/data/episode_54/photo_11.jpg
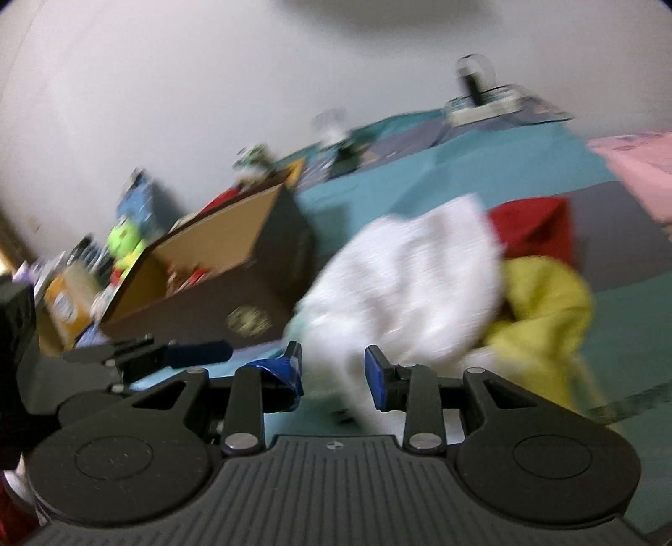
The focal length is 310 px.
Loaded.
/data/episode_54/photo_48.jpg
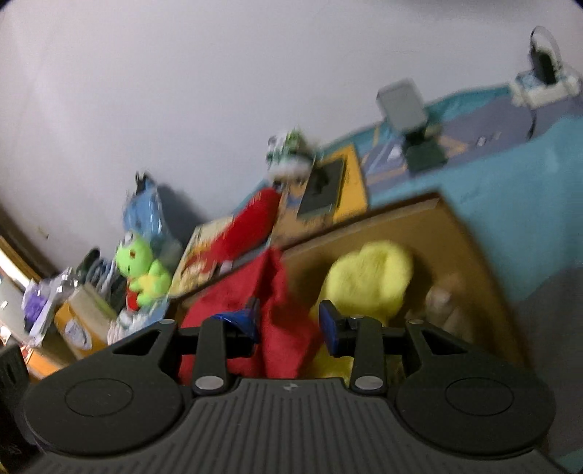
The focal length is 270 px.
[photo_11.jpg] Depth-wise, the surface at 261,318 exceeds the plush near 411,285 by 11.9 centimeters.
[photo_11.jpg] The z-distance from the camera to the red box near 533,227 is 19.1 centimeters.
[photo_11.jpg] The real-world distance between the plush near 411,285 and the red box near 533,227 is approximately 10.3 centimeters.
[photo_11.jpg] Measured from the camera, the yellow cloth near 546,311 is 16.8 centimeters away.
